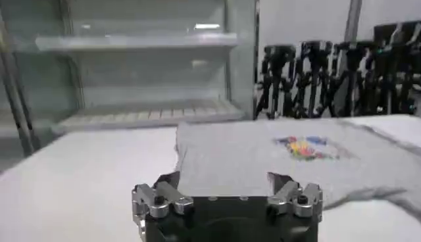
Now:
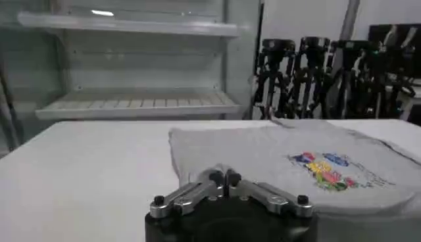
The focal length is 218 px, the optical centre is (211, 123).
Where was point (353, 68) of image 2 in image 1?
[359, 69]
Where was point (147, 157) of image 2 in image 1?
[149, 160]
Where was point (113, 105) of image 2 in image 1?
[122, 118]
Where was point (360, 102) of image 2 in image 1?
[368, 102]
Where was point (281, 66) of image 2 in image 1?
[284, 71]
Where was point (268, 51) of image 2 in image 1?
[270, 57]
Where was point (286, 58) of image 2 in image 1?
[288, 63]
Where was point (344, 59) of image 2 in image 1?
[348, 60]
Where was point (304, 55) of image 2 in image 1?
[306, 59]
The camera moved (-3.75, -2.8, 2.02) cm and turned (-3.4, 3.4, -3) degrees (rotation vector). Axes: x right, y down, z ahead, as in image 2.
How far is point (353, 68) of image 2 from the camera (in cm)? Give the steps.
Match in image 1: (359, 69)
Lens distortion: small
Without the rotation = (359, 69) rotated by (3.4, -3.4, 3) degrees = (346, 65)
Disparity in x = 346 − 353 = -7 px, too small to triangulate
Depth ≈ 137.0 cm
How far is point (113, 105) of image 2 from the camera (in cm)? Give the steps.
Match in image 1: (122, 118)
Lens distortion: small
Without the rotation = (122, 118) rotated by (3.4, -3.4, 3) degrees = (107, 100)
Disparity in x = 107 − 113 = -6 px, too small to triangulate
Depth ≈ 103.5 cm
